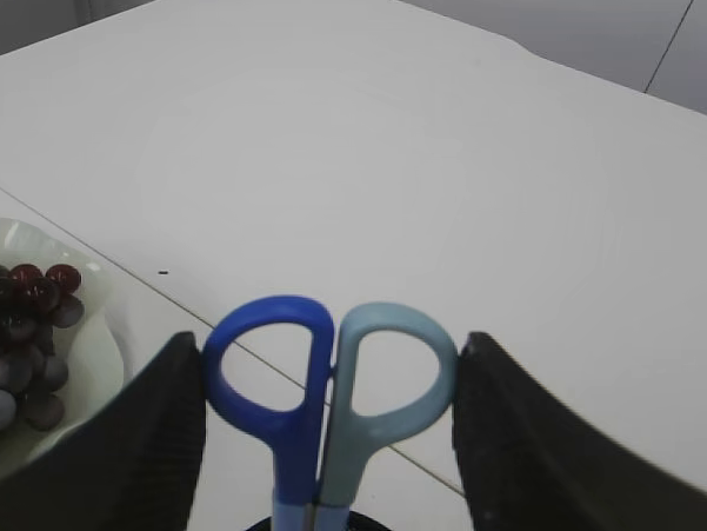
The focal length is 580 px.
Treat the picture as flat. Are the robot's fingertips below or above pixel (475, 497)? Above
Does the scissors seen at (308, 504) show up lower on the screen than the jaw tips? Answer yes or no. Yes
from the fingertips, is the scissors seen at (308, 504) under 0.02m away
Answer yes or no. No
